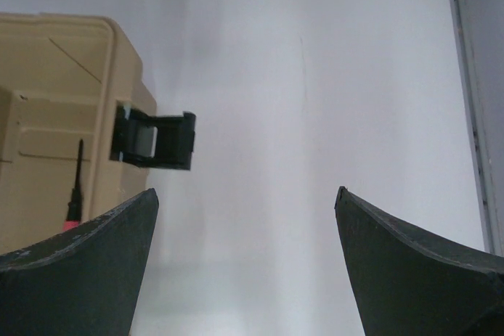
What forward distance along the tool axis separates the fingertips from the screwdriver at column 74, row 205?
1) 3.4 inches
2) 7.5 inches
3) 5.1 inches
Answer:
3)
lateral delta fingertips to the latch at column 153, row 139
1) 3.5 inches right
2) 3.5 inches left
Answer:
2)
Relative to the gripper, is the screwdriver at column 74, row 205 on the left?
1) Yes
2) No
Answer:
1)
